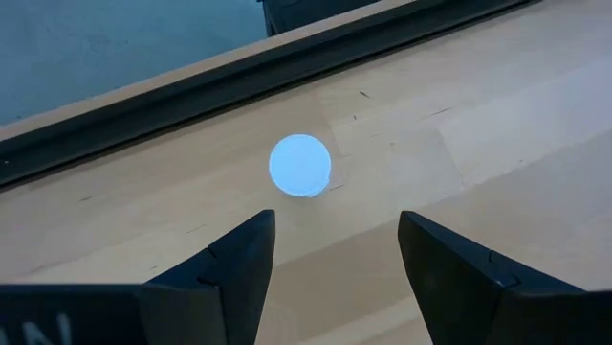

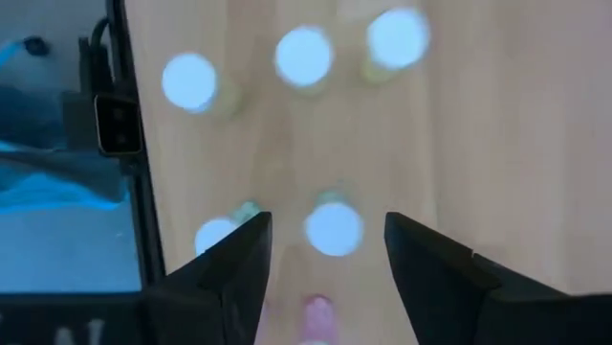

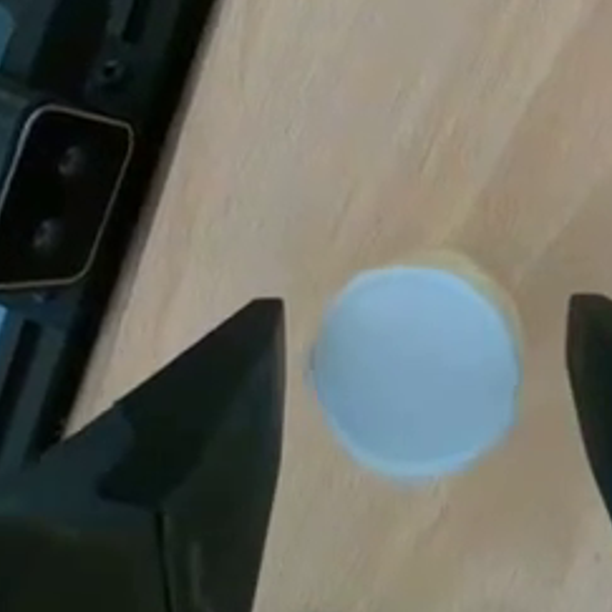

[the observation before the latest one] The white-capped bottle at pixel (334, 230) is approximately 28 mm in width.
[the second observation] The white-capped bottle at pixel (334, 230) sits 148 mm from the camera.
